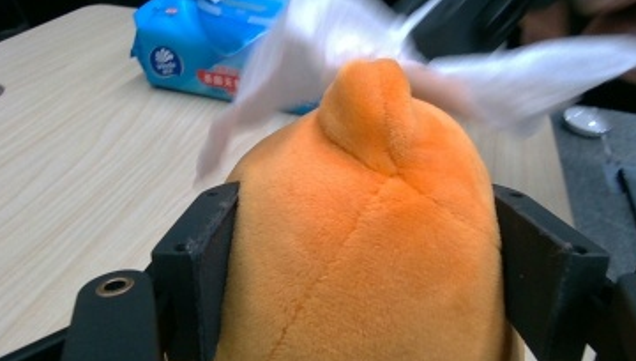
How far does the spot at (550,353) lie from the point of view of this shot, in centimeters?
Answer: That's 6.9 cm.
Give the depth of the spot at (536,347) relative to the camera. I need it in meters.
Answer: Depth: 0.072 m.
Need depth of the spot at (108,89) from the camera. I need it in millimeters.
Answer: Looks like 366 mm.
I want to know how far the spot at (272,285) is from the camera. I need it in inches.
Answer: That's 2.9 in.
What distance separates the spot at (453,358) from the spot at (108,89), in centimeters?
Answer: 39.0 cm or so.
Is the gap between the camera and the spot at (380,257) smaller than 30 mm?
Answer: No.
